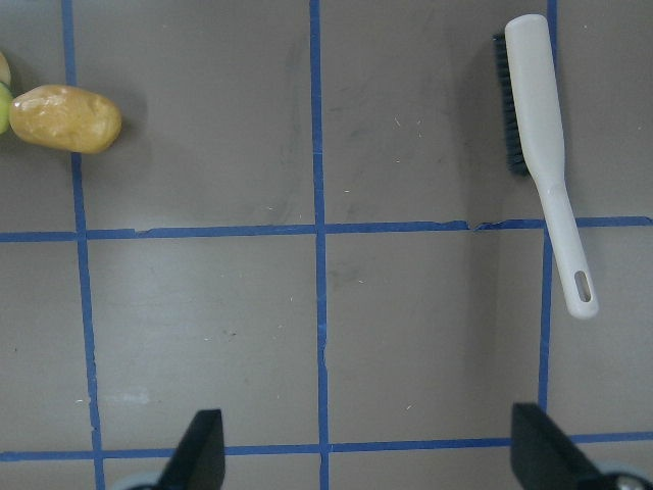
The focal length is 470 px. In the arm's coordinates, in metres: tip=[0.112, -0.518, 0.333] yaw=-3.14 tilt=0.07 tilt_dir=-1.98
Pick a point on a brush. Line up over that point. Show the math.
Brush: pixel (542, 112)
Going straight down, the gripper lands at: (334, 288)
Offset right in the picture ~ 0.189 m
Offset up in the picture ~ 0.164 m
Picture right, in the arm's axes = (cos(yaw), sin(yaw)) = (cos(-3.14), sin(-3.14)) = (-1.000, -0.002)
Picture up, in the arm's axes = (-sin(yaw), cos(yaw)) = (0.002, -1.000)
Move = offset right * picture right + offset up * picture up = 0.189 * (-1.000, -0.002) + 0.164 * (0.002, -1.000) = (-0.189, -0.164) m
Goal = tip + move = (0.112, -0.518) + (-0.189, -0.164) = (-0.077, -0.682) m
Distance to move = sqrt((-0.189)**2 + (-0.164)**2) = 0.250 m
Lined up to begin with (within 0.02 m)? 0.250 >= 0.02, so no
